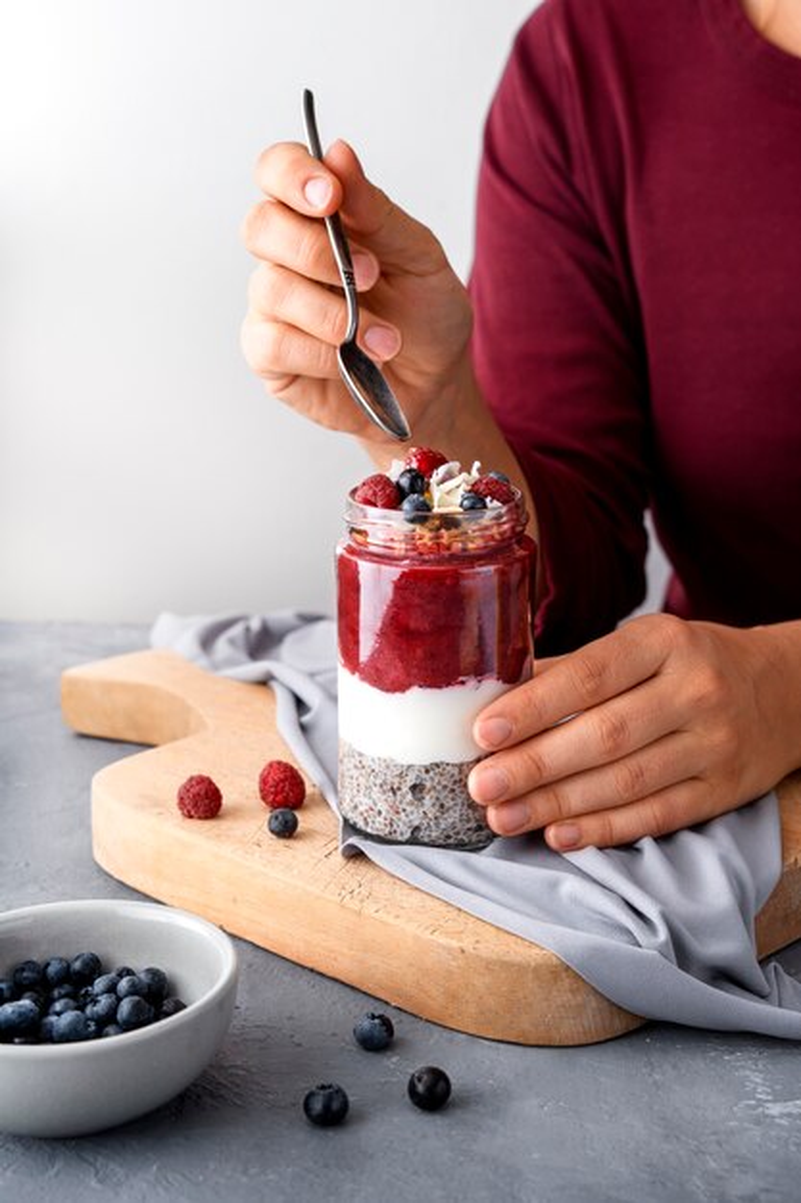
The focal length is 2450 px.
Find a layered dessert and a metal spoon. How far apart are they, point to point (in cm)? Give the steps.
Layered dessert: at (427, 640), depth ≈ 83.6 cm
Metal spoon: at (350, 350), depth ≈ 89.2 cm
Offset across the image ≈ 10.8 cm
Depth offset = 89.2 − 83.6 = 5.6 cm
Total distance = √(offset across the image² + depth offset²) = √(10.8² + 5.6²) = 12.2 cm
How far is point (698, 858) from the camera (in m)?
0.85
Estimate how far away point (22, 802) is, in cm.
98.6
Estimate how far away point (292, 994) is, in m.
0.82
